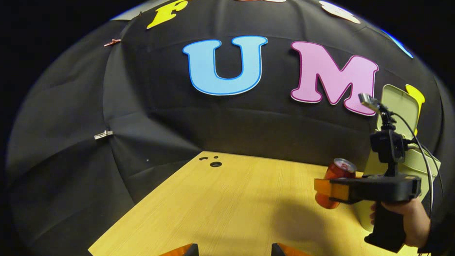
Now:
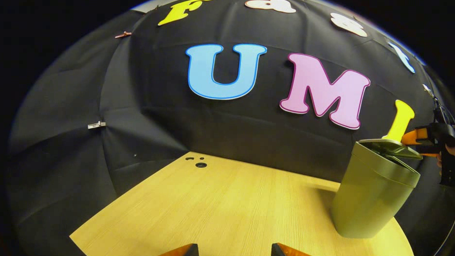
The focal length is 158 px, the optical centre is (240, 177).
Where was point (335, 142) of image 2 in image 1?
[353, 130]
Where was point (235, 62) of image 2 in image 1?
[237, 55]
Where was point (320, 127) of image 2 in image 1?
[336, 115]
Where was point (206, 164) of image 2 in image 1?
[220, 163]
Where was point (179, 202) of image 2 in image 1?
[197, 206]
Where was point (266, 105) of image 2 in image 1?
[277, 97]
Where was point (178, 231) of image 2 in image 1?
[198, 236]
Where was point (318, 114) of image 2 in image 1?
[332, 102]
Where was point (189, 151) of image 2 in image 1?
[202, 150]
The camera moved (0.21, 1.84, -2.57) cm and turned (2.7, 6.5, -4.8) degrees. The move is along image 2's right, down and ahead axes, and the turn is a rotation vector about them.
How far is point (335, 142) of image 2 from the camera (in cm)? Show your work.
Match in image 1: (353, 130)
Lens distortion: too large to triangulate
Depth ≈ 57.6 cm
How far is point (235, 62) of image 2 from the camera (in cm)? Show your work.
Match in image 1: (237, 55)
Lens distortion: too large to triangulate
Depth ≈ 46.2 cm
